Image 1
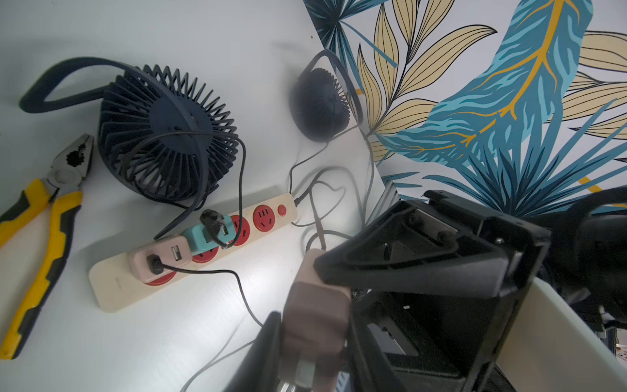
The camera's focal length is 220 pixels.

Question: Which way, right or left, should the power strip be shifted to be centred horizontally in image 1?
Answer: right

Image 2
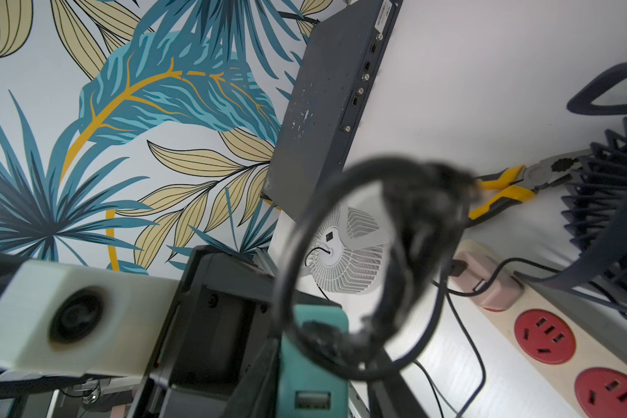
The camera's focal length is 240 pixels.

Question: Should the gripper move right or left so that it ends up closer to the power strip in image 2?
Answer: right

